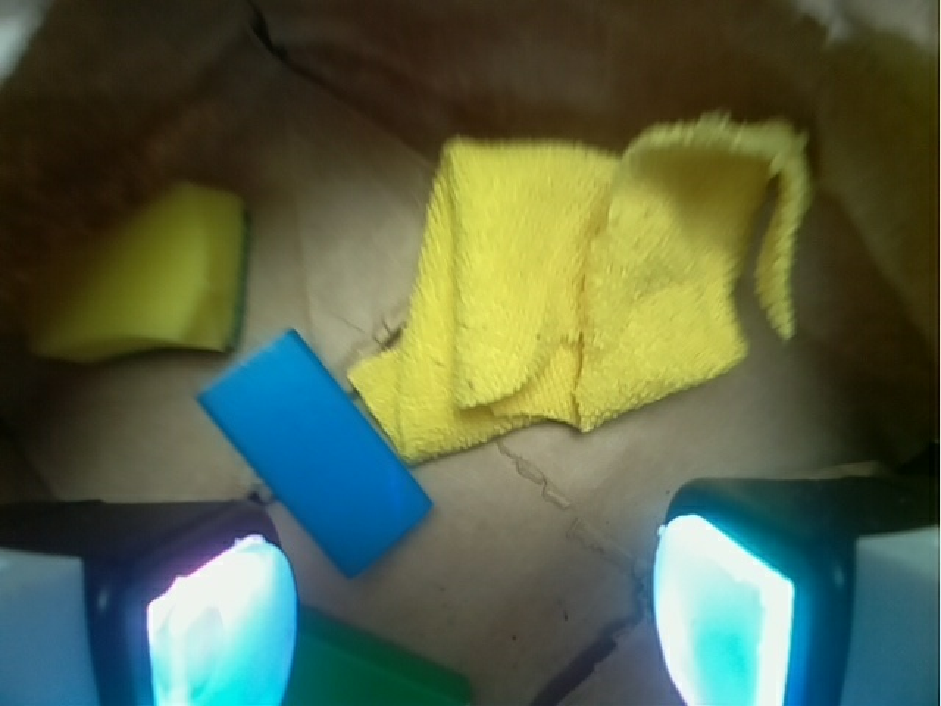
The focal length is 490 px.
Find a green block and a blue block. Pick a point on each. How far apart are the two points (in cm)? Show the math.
Green block: at (344, 668), depth ≈ 12.4 cm
Blue block: at (280, 405), depth ≈ 12.0 cm
Offset in the image plane ≈ 7.1 cm
Depth offset = 12.4 − 12.0 = 0.4 cm
Straight-line distance = √(offset in the image plane² + depth offset²) = √(7.1² + 0.4²) = 7.1 cm
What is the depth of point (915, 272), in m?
0.090
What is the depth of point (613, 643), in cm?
13.5
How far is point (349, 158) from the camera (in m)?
0.151
